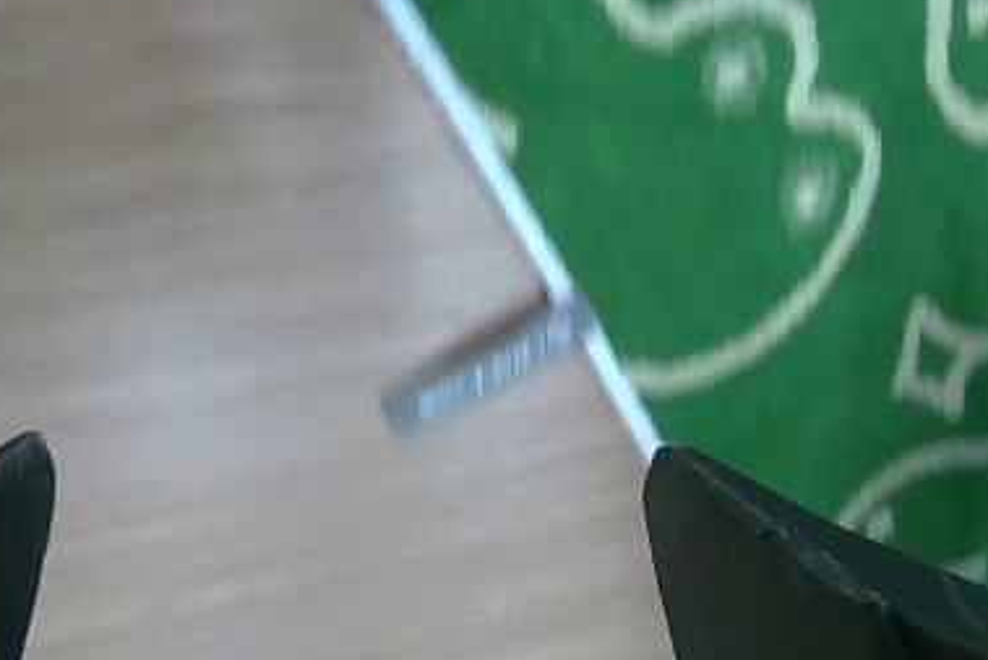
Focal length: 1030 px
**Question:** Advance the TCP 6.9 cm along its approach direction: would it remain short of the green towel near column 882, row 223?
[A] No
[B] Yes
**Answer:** B

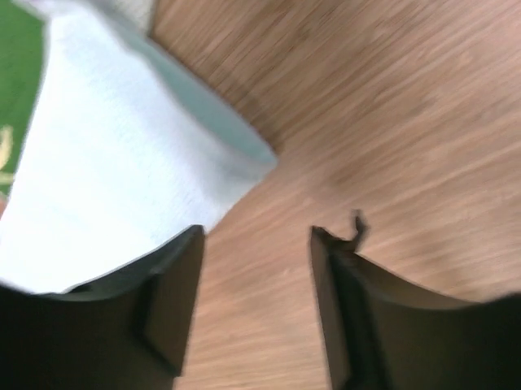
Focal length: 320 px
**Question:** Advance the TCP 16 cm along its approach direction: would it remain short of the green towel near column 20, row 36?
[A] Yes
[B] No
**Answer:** B

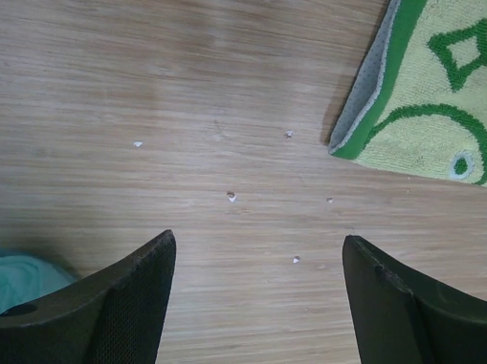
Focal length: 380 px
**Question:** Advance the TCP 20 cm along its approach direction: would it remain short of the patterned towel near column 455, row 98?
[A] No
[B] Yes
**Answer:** A

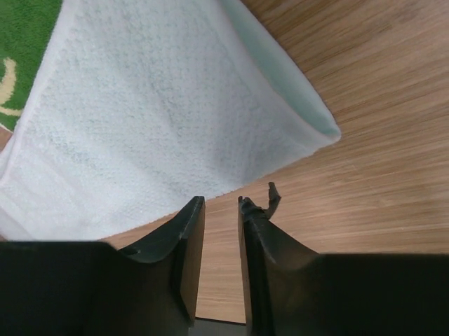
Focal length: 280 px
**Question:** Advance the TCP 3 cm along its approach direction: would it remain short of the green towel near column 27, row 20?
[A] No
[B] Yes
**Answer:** B

